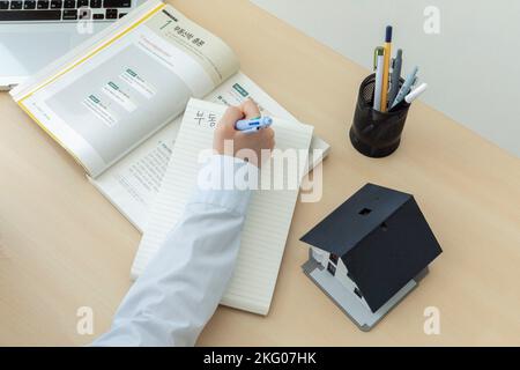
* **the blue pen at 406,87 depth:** 1.145 m.
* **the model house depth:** 1.095 m.
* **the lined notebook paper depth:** 1.195 m.
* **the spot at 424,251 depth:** 1.128 m.
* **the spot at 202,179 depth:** 1.185 m.
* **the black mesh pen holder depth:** 1.185 m.
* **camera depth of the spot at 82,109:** 1.252 m.
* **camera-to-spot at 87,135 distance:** 1.223 m.
